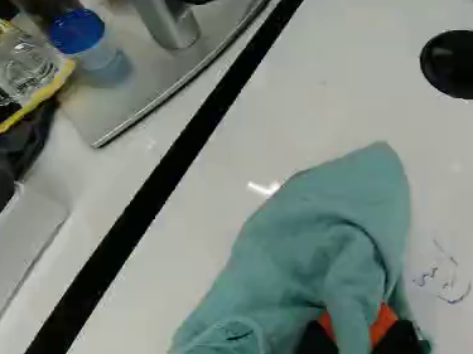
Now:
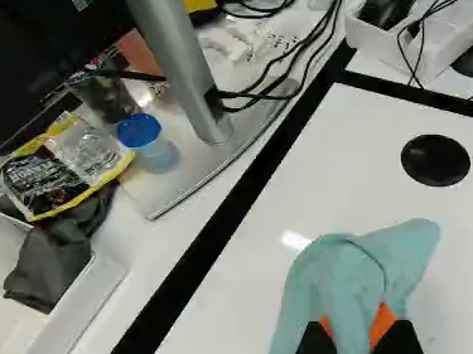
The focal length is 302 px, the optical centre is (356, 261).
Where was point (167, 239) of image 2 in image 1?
[117, 173]
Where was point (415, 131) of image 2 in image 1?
[441, 26]
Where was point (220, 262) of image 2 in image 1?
[177, 196]
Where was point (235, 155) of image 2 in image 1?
[203, 64]
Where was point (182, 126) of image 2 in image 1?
[136, 31]
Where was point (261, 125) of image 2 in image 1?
[239, 23]
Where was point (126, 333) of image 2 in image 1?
[70, 289]
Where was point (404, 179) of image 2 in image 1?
[424, 88]
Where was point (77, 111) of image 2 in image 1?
[13, 20]
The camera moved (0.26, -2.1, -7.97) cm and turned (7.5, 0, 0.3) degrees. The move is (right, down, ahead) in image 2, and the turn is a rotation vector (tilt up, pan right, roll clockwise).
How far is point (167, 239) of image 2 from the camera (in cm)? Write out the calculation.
Match in image 1: (117, 173)
Lens distortion: small
Corrected for the turn = (117, 173) rotated by (-7.5, 0, -0.3) degrees = (123, 216)
Disparity in x = 123 - 167 = -44 px
Pixels from centre = 123 - 356 = -233 px
Depth = (focal length * move right - pixels from centre * move ahead) / disparity = (302 * 0.26 - (-233) * (-7.97)) / (-44) = (78.52 - 1857.01) / (-44) = -1778.49 / (-44) = 40.4 cm
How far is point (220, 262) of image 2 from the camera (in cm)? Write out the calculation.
Match in image 1: (177, 196)
Lens distortion: small
Corrected for the turn = (177, 196) rotated by (-7.5, 0, -0.3) degrees = (180, 237)
Disparity in x = 180 - 220 = -40 px
Pixels from centre = 180 - 356 = -176 px
Depth = (focal length * move right - pixels from centre * move ahead) / disparity = (302 * 0.26 - (-176) * (-7.97)) / (-40) = (78.52 - 1402.72) / (-40) = -1324.2 / (-40) = 33.1 cm
